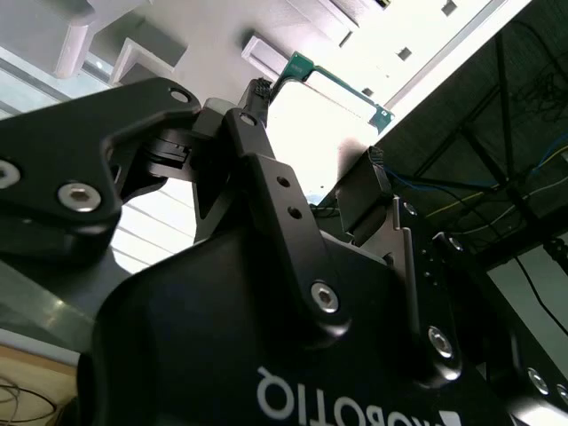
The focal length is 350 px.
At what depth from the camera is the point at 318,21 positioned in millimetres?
242

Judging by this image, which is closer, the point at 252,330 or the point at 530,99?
the point at 252,330

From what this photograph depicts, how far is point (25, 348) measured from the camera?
2.957 ft

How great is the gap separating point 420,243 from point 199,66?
229 millimetres

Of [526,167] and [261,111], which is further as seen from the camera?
[526,167]

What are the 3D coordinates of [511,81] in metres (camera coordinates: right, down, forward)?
(0.719, -0.409, 1.089)

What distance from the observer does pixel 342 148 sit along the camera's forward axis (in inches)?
6.29

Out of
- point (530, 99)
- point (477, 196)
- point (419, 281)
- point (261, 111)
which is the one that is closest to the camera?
point (419, 281)

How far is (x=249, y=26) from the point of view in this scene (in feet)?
0.82

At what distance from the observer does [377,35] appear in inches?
10.21

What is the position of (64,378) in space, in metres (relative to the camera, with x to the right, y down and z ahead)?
(-0.590, 0.452, 0.941)

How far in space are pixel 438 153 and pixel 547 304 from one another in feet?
1.86

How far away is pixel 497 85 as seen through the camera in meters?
1.08

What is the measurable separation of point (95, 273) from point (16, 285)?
0.01m

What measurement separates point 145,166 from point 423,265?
8.9 cm

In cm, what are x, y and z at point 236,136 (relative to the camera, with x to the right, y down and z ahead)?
(-1.4, -2.2, 10.5)

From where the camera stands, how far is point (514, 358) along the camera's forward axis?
95 mm

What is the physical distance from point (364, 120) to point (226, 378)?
126mm

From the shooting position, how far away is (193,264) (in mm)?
72

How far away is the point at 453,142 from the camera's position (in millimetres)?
1212

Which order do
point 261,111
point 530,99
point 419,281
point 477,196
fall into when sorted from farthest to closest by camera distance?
point 477,196, point 530,99, point 261,111, point 419,281

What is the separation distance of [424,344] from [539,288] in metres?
1.23
